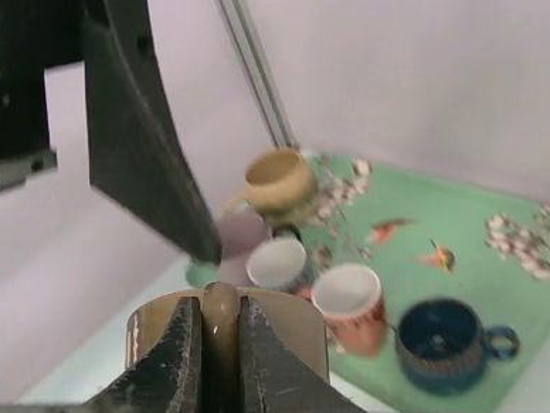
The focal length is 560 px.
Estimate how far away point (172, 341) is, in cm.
11.0
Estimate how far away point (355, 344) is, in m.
0.57
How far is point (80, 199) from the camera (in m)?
0.79
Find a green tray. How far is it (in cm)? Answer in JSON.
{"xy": [515, 259], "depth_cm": 60.6}
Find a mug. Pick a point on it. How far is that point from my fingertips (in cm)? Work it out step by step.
Where the fingertips would meet: pixel (222, 312), depth ≈ 14.9 cm
Mug: pixel (465, 345), depth ≈ 53.0 cm
Ahead = object depth - fingertip depth = 53.0 - 14.9 = 38.1 cm
Right of the fingertips ≈ 23.0 cm
Down from the fingertips ≈ 7.6 cm
Distance = √(ahead² + right² + down²) = √(38.1² + 23.0² + 7.6²) = 45.1 cm
